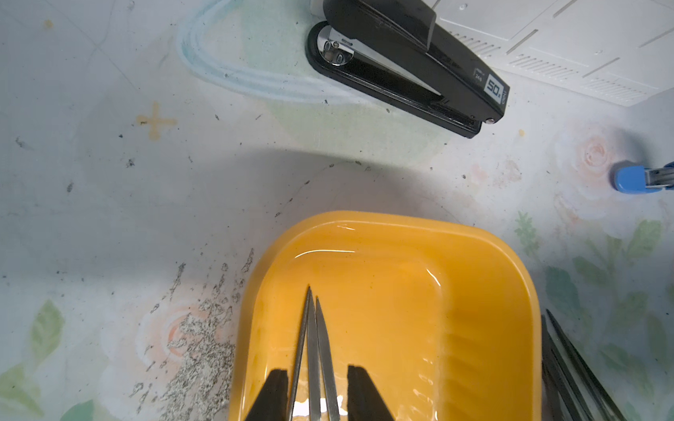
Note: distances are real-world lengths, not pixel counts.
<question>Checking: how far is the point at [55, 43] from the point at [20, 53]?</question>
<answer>2.0 cm</answer>
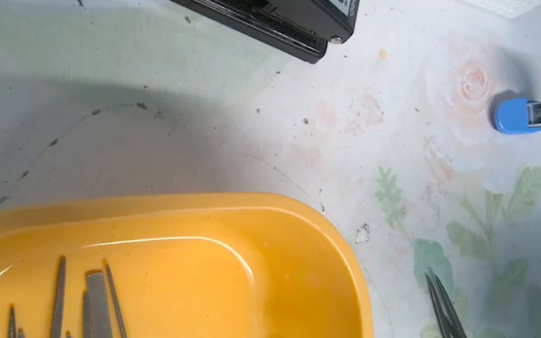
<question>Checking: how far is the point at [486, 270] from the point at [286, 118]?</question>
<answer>19.2 cm</answer>
